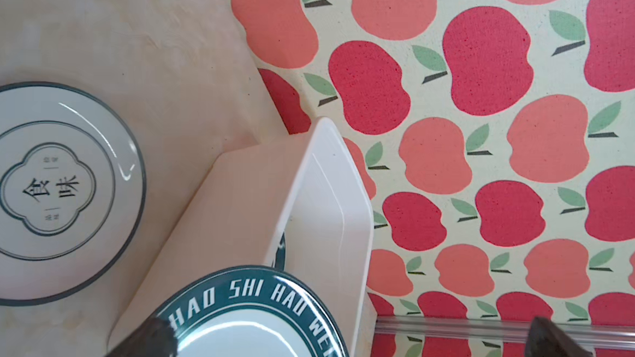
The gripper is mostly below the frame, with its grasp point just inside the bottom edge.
Input: Figure out the distance from the fingertips to the white plastic bin at (288,184). [centimetres] Round it.
Output: 33
Input: Is the thin-ringed white plate at (25,187) further left than the gripper is? Write 1 for yes and 0 for no.
Output: 1
Input: Is the thin-ringed white plate at (25,187) still farther away than 50cm along the line the tool tip is pointing? Write 1 for yes and 0 for no.
Output: 0
